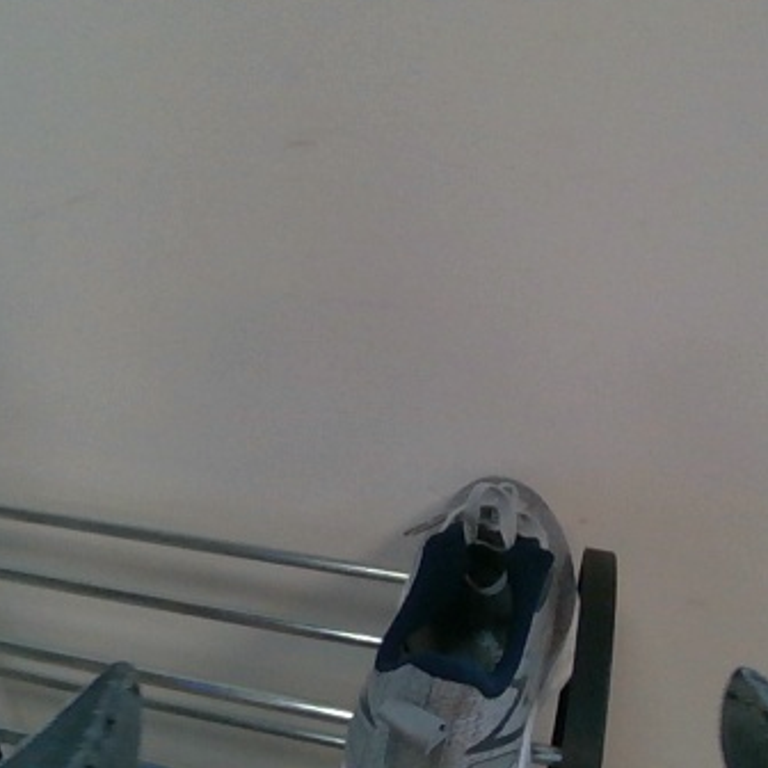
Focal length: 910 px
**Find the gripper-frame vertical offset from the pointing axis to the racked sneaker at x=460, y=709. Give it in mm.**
It's 170 millimeters down.

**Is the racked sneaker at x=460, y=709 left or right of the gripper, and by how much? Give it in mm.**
30 millimeters right to line up with the racked sneaker at x=460, y=709.

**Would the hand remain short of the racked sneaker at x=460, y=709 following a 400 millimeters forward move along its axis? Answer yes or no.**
No.

